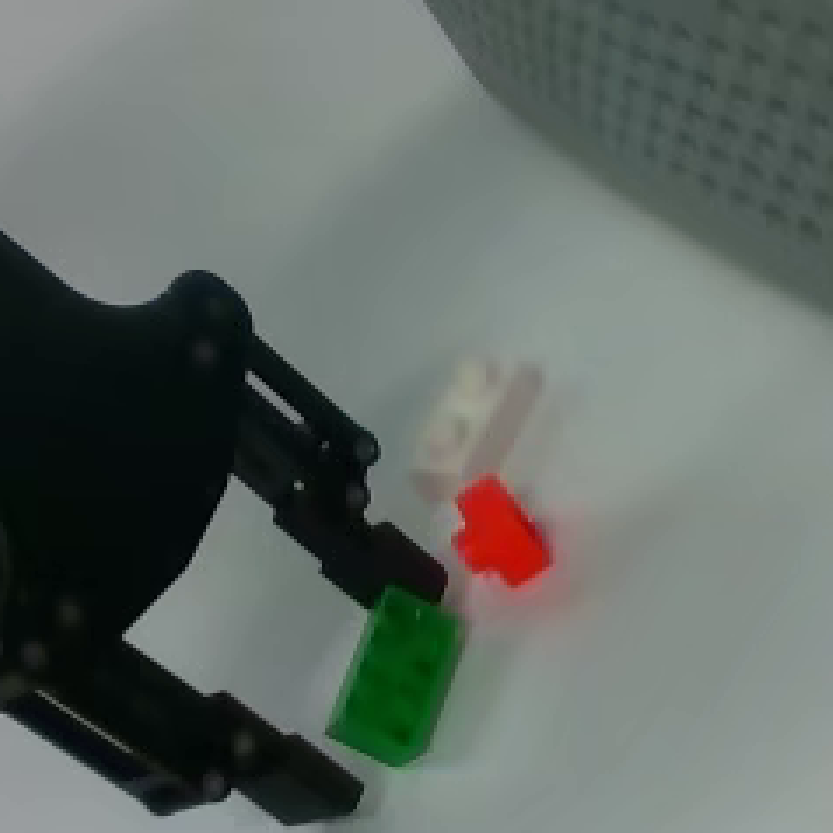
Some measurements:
* **the green block seen at (404, 680) width across:** 0.019 metres
* **the green block seen at (404, 680) depth:** 0.397 metres
